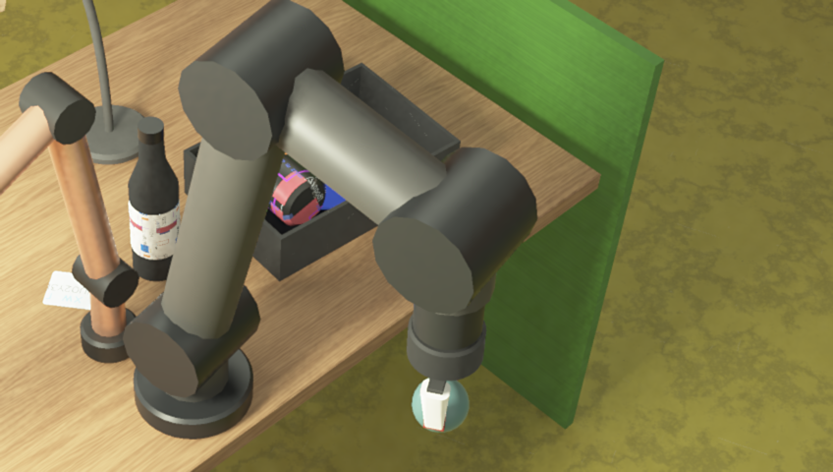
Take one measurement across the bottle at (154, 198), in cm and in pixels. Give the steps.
Real span: about 6.0 cm
Endpoints: (128, 200), (179, 197)
Apparent span = sqrt((179 - 128)^2 + (200 - 197)^2) = 51 px
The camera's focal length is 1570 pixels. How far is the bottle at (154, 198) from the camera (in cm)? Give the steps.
Distance from the camera = focal length * real span / apparent span = 1570 * 6.0 / 51 = 184.7 cm
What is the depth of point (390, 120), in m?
2.159
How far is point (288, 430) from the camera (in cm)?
256.5
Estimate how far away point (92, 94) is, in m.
2.177
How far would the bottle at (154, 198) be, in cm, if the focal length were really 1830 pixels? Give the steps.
Distance from the camera = focal length * real span / apparent span = 1830 * 6.0 / 51 = 215.3 cm
